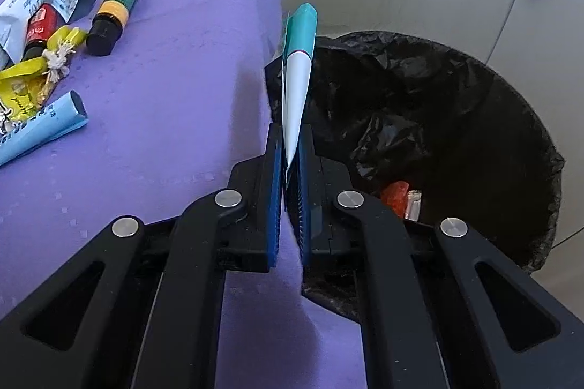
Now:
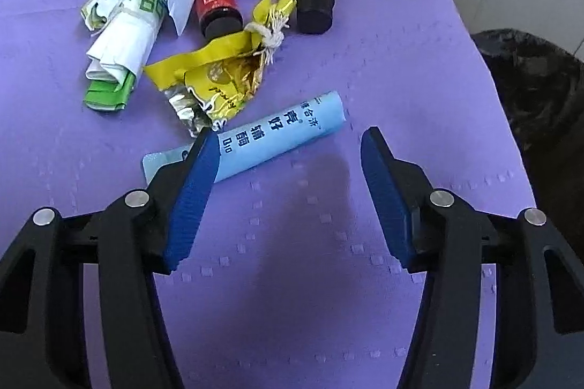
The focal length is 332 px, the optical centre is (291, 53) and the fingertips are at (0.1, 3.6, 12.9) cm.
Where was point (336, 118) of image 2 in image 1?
[70, 115]
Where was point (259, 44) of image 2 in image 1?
[47, 66]
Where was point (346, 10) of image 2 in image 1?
[138, 31]
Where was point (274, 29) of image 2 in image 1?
[59, 54]
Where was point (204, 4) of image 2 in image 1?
[27, 38]
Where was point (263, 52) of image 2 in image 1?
[49, 72]
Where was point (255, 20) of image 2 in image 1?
[48, 47]
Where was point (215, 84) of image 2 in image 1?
[16, 96]
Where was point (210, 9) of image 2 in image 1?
[28, 41]
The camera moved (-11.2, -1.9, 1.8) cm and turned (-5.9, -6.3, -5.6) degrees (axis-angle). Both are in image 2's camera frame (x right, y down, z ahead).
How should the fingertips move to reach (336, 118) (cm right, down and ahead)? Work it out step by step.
Match in image 1: (70, 115)
Lens distortion: too large to triangulate
Estimated depth ≈ 12.9 cm
Right of the camera = (x − centre x) × depth / focal length = (336 − 291) × 12.9 / 332 = 1.7 cm
Down from the camera = (y − centre y) × depth / focal length = (118 − 53) × 12.9 / 332 = 2.5 cm
Offset = (right, down, depth) − fingertips = (1.7, 2.5, 12.9) − (0.1, 3.6, 12.9) = (1.6, -1.1, 0.0) cm
Would closing now pinch that exact spot? maybe
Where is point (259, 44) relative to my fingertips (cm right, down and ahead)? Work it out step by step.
Match in image 1: (47, 66)
Lens distortion: too large to triangulate
Estimated depth ≈ 14.9 cm
Right of the camera = (x − centre x) × depth / focal length = (259 − 291) × 14.9 / 332 = -1.4 cm
Down from the camera = (y − centre y) × depth / focal length = (44 − 53) × 14.9 / 332 = -0.4 cm
Offset = (right, down, depth) − fingertips = (-1.4, -0.4, 14.9) − (0.1, 3.6, 12.9) = (-1.5, -4.0, 2.0) cm
Would closing now pinch that exact spot? no
